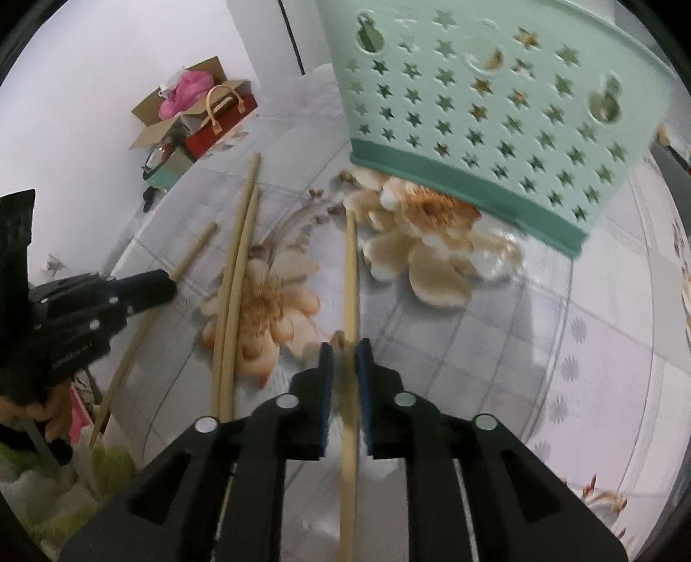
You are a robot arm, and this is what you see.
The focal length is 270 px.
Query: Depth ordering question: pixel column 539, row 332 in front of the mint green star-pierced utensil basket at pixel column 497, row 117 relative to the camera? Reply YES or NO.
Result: NO.
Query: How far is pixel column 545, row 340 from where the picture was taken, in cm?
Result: About 11.0 cm.
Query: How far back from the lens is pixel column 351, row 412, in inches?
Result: About 4.5 in.
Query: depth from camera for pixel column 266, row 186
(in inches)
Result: About 7.8 in.
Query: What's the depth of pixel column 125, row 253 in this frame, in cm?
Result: About 21.0 cm.
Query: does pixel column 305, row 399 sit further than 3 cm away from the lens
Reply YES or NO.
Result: YES.
